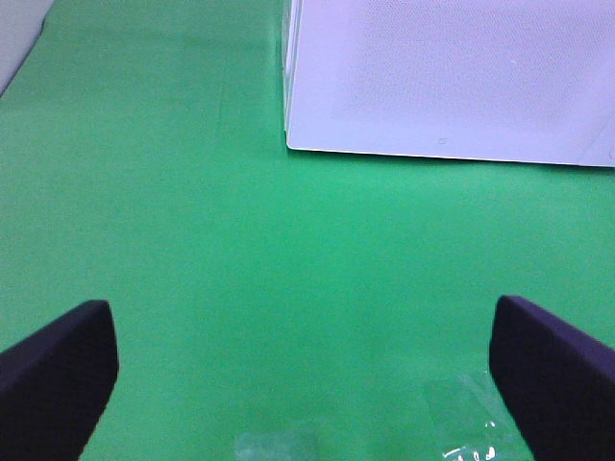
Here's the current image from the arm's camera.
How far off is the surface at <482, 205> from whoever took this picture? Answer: around 505 mm
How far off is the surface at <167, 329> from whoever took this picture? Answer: around 382 mm
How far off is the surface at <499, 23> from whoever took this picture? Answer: around 434 mm
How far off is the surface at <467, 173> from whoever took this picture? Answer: around 537 mm
